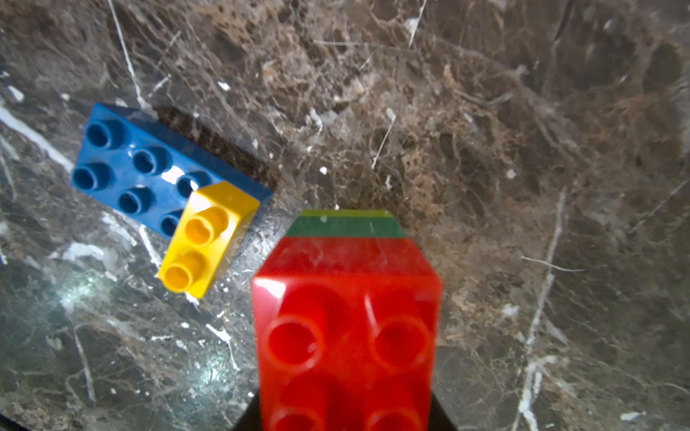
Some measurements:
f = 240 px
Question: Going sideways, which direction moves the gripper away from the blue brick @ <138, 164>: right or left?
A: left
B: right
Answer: B

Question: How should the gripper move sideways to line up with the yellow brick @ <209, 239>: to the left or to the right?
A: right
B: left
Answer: B

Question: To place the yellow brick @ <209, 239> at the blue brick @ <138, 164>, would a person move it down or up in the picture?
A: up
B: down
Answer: A

